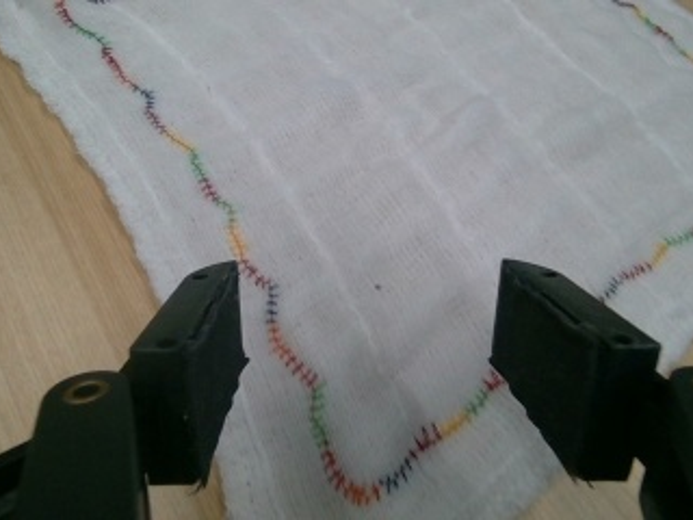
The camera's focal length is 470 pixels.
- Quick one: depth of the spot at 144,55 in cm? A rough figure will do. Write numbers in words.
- Nineteen centimetres
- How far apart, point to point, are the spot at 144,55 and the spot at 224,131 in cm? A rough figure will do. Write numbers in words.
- Five centimetres
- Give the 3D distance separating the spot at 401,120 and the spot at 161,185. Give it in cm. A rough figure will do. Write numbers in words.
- Nine centimetres
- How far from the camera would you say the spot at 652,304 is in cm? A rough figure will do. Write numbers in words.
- Sixteen centimetres
